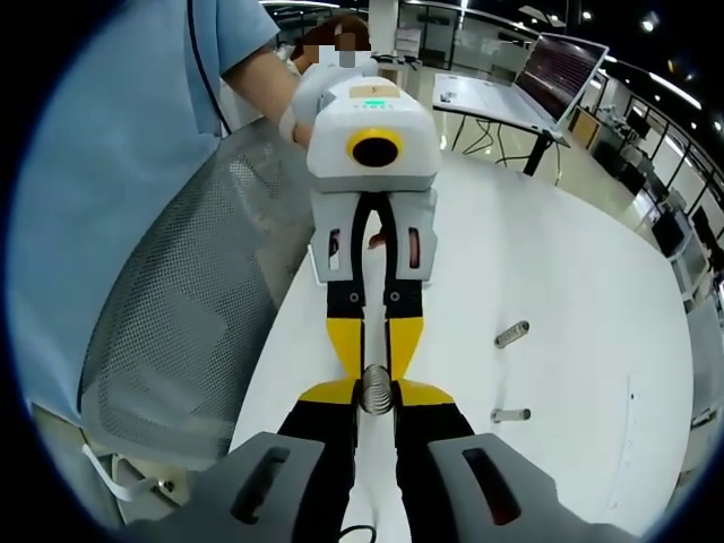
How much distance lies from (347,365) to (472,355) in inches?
6.72

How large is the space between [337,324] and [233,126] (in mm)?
269

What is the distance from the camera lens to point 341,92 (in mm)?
96

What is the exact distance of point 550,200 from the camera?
15.92 inches

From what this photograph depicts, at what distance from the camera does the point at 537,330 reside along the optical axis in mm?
255

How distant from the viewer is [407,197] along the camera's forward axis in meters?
0.150

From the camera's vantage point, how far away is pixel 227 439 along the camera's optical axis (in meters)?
0.202

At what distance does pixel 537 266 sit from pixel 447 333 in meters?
0.197

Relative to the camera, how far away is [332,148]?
10.8 cm

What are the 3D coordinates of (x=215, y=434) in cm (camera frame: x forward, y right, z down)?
(18.7, -18.0, 18.4)

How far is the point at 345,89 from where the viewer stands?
0.315 ft

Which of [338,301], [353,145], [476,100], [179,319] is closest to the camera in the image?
[353,145]

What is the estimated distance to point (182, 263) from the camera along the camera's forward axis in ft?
0.620

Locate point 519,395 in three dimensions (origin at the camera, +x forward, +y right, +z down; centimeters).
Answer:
(21.4, 17.1, 13.8)

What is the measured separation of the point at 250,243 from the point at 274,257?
0.139 feet

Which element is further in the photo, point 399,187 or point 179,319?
point 179,319

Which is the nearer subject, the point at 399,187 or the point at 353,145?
the point at 353,145
